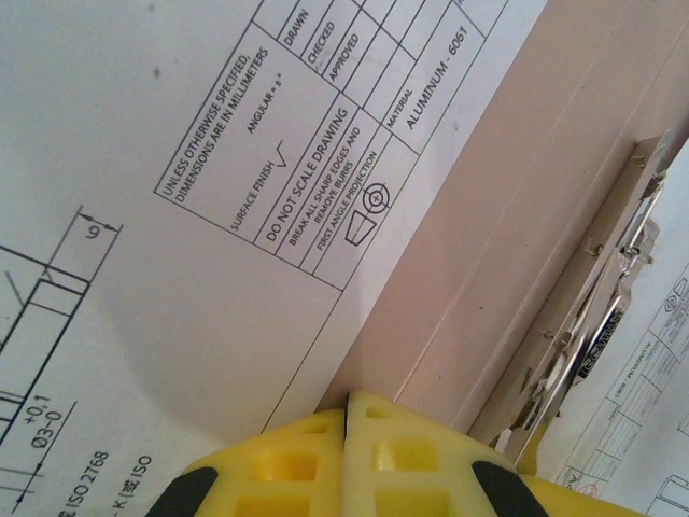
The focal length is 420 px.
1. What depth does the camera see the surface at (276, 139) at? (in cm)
Approximately 7.1 cm.
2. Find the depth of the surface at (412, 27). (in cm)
Approximately 7.6 cm.
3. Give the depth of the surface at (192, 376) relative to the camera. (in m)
Approximately 0.075 m.
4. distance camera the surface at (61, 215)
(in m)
Approximately 0.061 m.
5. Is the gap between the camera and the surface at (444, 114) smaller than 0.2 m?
Yes.
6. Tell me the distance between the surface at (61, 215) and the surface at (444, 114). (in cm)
Approximately 6.8 cm.
